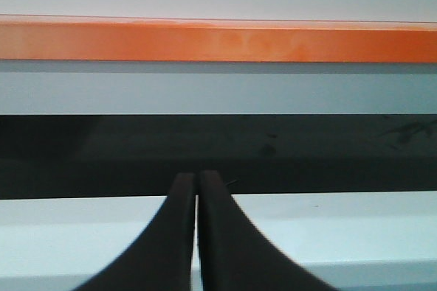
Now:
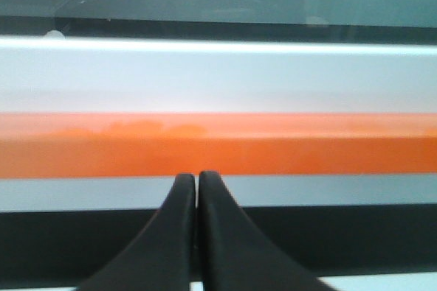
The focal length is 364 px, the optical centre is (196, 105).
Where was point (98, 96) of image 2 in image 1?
[119, 0]
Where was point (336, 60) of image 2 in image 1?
out of view
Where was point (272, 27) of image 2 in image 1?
hidden
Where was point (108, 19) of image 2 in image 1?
hidden
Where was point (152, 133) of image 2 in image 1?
[165, 24]
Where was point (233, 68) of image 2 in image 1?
out of view
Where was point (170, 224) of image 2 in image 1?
on the gripper
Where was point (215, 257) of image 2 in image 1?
on the gripper
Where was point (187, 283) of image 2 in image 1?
on the gripper
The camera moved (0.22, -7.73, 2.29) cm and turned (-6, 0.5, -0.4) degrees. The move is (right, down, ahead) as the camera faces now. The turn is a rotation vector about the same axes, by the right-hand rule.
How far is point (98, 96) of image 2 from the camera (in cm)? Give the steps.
In image 1: (119, 0)
Lens distortion: small
With the camera's turn undone = (119, 0) rotated by (6, -0.5, 0.4) degrees = (114, -44)
Parallax in y = -44 − 96 = -140 px
Pixels from centre = -44 − 105 = -149 px
Depth = (focal length × move down − pixels from centre × move ahead) / parallax = (364 × (-7.73) − (-149) × 2.29) / (-140) = (-2813.72 − (-341.21)) / (-140) = -2472.51 / (-140) = 17.7 cm
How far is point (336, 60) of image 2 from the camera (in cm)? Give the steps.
In image 1: out of view, so can't triangulate
Depth ≈ 17.7 cm
